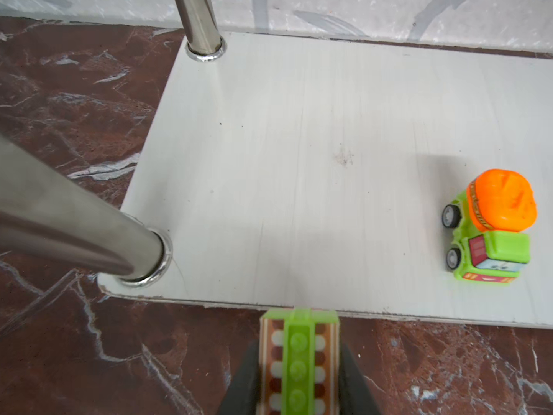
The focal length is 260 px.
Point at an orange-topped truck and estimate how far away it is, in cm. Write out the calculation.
Position in the image: (490, 213)
Opposite edges: (484, 281), (492, 169)
Size in the image = sqrt((492 - 484)^2 + (281 - 169)^2) = 112 px
Actual size ≈ 5.3 cm
Depth = focal length * actual size / size in the image = 260 * 5.3 / 112 = 12.3 cm
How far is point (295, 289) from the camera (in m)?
0.14
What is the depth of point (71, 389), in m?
0.17
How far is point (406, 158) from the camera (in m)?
0.17
